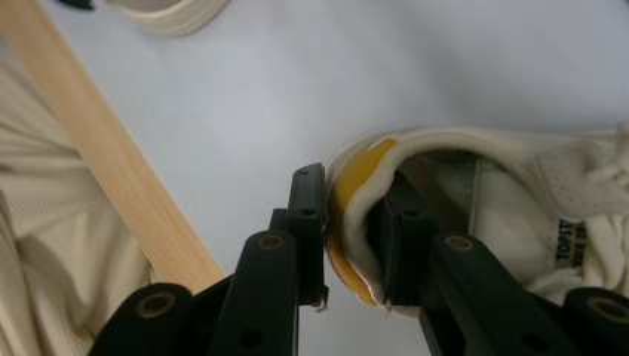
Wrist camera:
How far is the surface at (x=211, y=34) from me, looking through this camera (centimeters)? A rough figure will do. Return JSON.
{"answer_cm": 16}
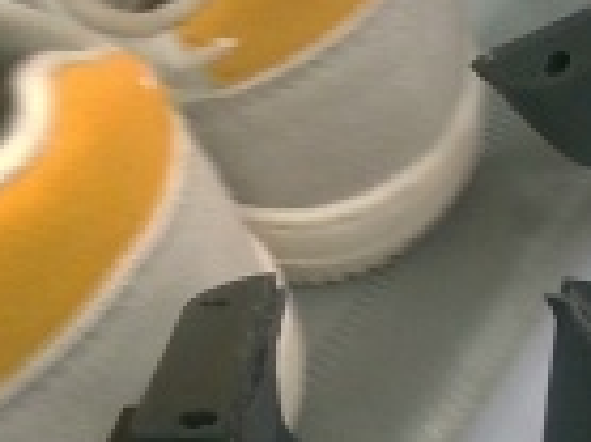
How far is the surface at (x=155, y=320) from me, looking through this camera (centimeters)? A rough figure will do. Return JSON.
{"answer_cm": 11}
